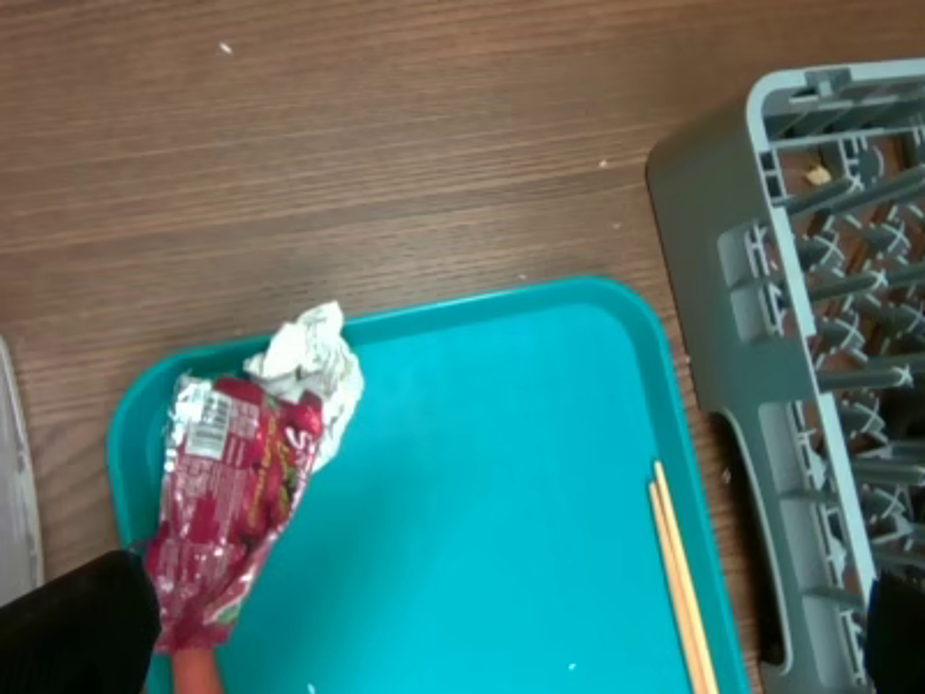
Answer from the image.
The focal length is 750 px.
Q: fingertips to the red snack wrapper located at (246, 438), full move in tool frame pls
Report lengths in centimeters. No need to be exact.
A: Left 13 cm / down 13 cm / forward 23 cm.
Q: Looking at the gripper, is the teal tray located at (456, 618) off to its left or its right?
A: Left.
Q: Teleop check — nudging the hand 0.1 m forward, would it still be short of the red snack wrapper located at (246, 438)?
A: Yes.
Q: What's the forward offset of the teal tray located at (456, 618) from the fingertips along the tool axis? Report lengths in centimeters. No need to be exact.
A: 22 cm.
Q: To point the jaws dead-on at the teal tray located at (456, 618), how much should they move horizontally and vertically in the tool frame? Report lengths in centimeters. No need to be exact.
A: Left 3 cm / down 25 cm.
